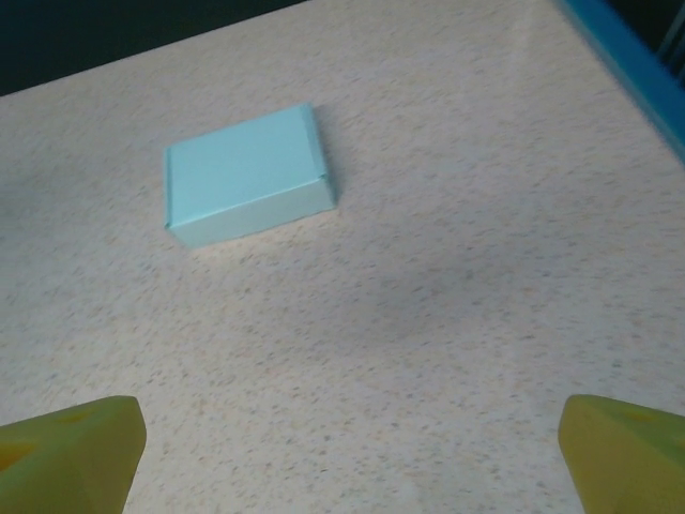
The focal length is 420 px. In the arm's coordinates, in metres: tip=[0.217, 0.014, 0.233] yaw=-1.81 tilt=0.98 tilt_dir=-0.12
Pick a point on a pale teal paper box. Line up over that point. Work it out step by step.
Pale teal paper box: at (248, 177)
Spot straight below the gripper: (407, 470)
Offset right in the image ~ -0.121 m
Offset up in the image ~ 0.236 m
Image right, in the arm's axes = (cos(yaw), sin(yaw)) = (cos(-1.81), sin(-1.81)) = (-0.237, -0.972)
Image up, in the arm's axes = (-sin(yaw), cos(yaw)) = (0.972, -0.237)
Move = offset right * image right + offset up * image up = -0.121 * (-0.237, -0.972) + 0.236 * (0.972, -0.237) = (0.258, 0.062) m
Target = tip + move = (0.217, 0.014) + (0.258, 0.062) = (0.475, 0.076) m
Distance to move = sqrt(0.258**2 + 0.062**2) = 0.265 m
Already lined up (within 0.02 m)? 0.265 >= 0.02, so no
